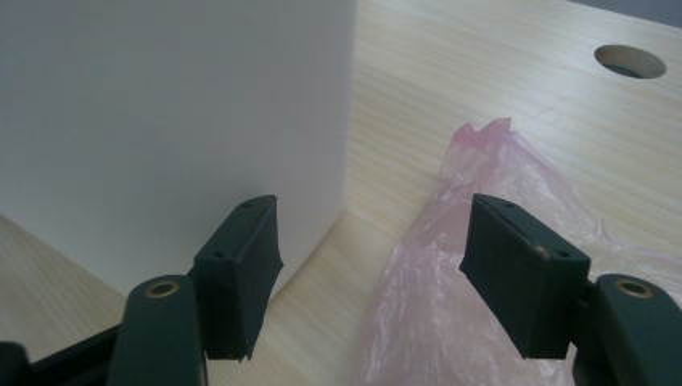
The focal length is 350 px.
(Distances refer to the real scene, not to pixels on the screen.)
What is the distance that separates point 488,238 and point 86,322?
167mm

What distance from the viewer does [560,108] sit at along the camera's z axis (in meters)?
0.237

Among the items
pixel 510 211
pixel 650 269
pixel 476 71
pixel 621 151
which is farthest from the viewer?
pixel 476 71

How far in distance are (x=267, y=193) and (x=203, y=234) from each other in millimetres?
22

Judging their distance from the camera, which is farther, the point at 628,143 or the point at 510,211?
the point at 628,143

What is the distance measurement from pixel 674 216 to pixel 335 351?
0.620 ft

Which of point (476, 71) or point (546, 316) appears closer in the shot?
point (546, 316)

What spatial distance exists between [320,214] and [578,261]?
11.1 centimetres

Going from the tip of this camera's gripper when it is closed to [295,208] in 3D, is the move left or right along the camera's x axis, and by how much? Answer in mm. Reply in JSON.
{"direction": "left", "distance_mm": 26}

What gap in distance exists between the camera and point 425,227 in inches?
7.02

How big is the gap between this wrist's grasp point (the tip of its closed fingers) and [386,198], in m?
0.080

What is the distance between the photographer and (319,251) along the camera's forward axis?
0.171 metres

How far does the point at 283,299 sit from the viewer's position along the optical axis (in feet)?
0.513

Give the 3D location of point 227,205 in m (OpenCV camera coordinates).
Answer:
(-0.030, 0.003, 0.094)

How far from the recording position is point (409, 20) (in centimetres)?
31.6

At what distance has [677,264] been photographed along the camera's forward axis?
164 millimetres

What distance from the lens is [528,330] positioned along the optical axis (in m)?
0.072

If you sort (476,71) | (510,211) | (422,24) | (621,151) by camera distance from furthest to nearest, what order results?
(422,24) > (476,71) > (621,151) > (510,211)

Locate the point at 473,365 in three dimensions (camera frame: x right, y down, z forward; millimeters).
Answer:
(53, 68, 138)

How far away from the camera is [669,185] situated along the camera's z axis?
194 mm

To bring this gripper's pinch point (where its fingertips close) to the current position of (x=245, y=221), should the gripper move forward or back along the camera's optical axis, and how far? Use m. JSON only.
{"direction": "back", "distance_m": 0.028}

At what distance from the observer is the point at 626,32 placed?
300 millimetres

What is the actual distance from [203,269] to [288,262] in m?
0.089

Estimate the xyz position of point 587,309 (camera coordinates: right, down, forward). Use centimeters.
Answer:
(4.7, 2.2, 6.5)

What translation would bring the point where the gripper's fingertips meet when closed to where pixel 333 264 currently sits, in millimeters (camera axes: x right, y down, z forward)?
(-12, 25, 55)

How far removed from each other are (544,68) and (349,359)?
25.8 centimetres

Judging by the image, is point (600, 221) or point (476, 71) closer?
point (600, 221)
